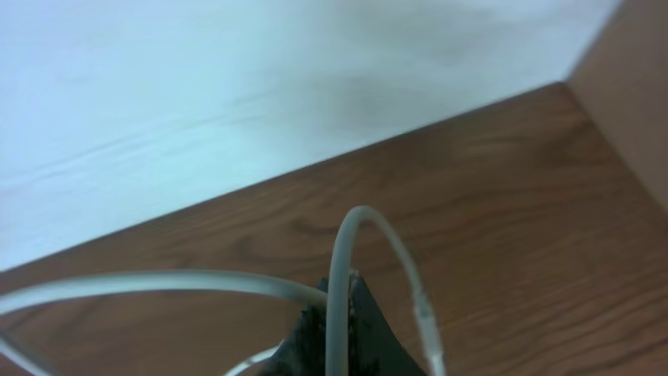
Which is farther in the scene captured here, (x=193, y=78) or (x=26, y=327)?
(x=26, y=327)

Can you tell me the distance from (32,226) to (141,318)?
15.8cm

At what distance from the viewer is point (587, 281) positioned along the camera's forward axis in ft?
1.153

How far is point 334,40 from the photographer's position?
28.1cm

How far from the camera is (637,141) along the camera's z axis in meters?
0.377

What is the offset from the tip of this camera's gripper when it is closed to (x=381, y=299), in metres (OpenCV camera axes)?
(0.056, 0.089, 0.278)

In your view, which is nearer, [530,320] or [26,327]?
[530,320]

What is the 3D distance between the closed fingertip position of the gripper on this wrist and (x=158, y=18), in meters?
0.223

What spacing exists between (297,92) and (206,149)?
0.115m

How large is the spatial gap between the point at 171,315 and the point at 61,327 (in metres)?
0.143

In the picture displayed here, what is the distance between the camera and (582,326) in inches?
13.25

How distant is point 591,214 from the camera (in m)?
0.376

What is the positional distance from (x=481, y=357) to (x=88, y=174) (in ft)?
1.414

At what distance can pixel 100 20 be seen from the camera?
21.0cm

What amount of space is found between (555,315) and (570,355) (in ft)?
0.120

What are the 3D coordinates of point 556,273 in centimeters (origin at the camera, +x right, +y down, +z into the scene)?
(24.1, 9.2, 35.8)

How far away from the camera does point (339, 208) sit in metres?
0.420

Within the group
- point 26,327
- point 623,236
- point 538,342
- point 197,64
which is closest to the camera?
point 197,64

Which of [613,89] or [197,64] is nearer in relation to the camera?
[197,64]

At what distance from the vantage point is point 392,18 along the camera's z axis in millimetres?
279

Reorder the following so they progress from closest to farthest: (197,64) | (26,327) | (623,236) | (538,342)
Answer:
(197,64)
(538,342)
(623,236)
(26,327)

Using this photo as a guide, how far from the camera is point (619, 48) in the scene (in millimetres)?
362

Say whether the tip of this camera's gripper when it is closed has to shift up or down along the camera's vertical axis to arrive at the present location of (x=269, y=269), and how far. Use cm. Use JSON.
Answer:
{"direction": "down", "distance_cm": 6.4}

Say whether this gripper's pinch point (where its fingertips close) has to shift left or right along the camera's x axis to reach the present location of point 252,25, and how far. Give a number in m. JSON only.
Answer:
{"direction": "left", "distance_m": 0.057}

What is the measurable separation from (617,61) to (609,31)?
33 mm

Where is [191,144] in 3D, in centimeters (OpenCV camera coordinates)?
(-13.9, -4.2, 33.8)

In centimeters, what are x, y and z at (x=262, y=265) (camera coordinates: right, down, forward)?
(-8.2, 9.5, 40.6)
